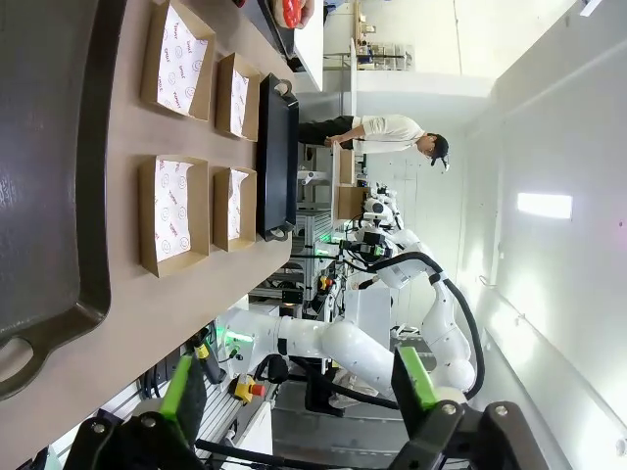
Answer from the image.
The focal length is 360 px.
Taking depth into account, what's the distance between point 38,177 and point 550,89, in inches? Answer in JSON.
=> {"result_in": 128.3}
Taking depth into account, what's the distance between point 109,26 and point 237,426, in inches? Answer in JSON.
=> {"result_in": 44.8}
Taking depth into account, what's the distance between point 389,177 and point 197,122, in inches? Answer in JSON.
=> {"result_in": 168.0}
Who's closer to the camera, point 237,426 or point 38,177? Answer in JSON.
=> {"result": "point 38,177"}
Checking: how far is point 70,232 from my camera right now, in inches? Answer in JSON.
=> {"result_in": 11.1}
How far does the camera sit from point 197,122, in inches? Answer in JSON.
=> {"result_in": 20.5}
